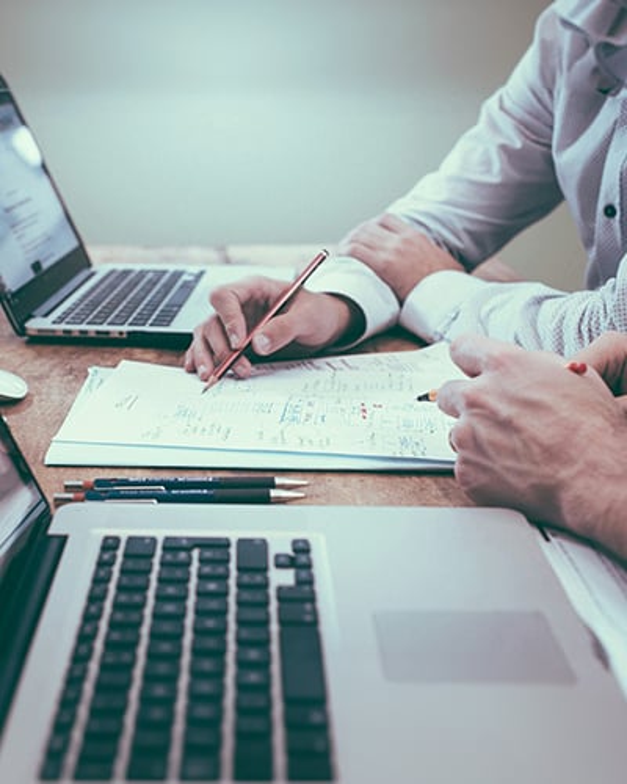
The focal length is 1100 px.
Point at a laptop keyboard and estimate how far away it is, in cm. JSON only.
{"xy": [132, 298], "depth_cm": 99.4}
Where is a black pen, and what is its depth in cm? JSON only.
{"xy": [181, 494], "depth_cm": 68.7}
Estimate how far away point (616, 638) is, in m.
0.598
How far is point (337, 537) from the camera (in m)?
0.646
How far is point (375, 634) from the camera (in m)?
0.590
